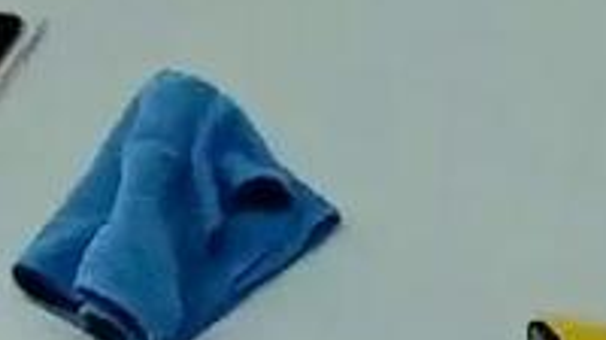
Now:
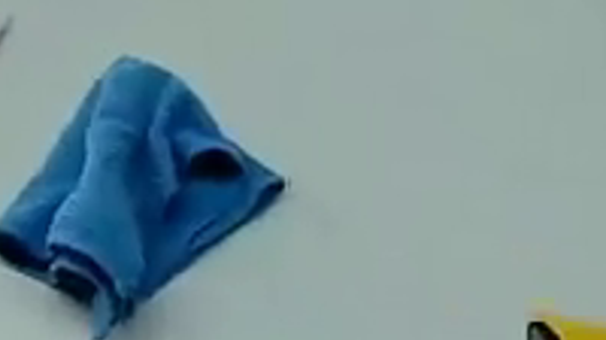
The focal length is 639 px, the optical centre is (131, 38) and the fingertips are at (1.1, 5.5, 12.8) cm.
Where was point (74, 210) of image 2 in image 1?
[105, 246]
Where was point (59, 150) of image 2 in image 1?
[91, 175]
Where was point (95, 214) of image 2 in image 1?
[128, 250]
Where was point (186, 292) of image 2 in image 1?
[228, 339]
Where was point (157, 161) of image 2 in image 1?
[200, 189]
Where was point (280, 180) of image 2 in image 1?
[335, 212]
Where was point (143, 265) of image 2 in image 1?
[181, 311]
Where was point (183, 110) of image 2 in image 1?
[229, 130]
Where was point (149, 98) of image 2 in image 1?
[192, 117]
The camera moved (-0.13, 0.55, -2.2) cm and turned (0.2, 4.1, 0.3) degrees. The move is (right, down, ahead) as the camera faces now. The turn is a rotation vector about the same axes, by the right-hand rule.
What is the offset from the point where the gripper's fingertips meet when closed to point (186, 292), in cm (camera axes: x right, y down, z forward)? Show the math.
In image 1: (228, 339)
Lens distortion: too large to triangulate
Depth ~ 19.4 cm
Right of the camera ~ 1.8 cm
Down from the camera ~ 8.2 cm
Offset = (right, down, depth) - fingertips = (1.8, 8.2, 19.4) - (1.1, 5.5, 12.8) = (0.7, 2.7, 6.6) cm
Is that point where the fingertips would close? no
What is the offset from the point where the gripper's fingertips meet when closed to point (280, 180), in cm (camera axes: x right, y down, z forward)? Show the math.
In image 1: (335, 212)
Lens distortion: too large to triangulate
Depth ~ 21.8 cm
Right of the camera ~ 5.3 cm
Down from the camera ~ 5.0 cm
Offset = (right, down, depth) - fingertips = (5.3, 5.0, 21.8) - (1.1, 5.5, 12.8) = (4.2, -0.5, 9.0) cm
Is that point where the fingertips would close? no
